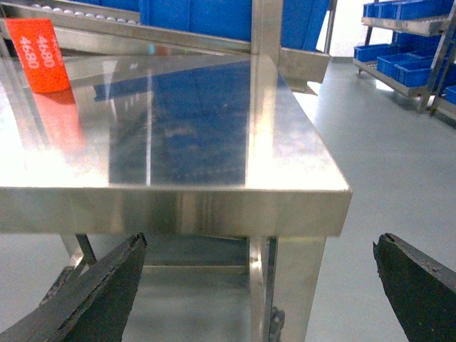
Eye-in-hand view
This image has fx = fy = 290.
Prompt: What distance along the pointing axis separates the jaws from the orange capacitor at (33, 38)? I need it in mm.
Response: 310 millimeters

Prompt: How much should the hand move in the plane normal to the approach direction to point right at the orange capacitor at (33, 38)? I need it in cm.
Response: left 26.0 centimeters, up 4.3 centimeters

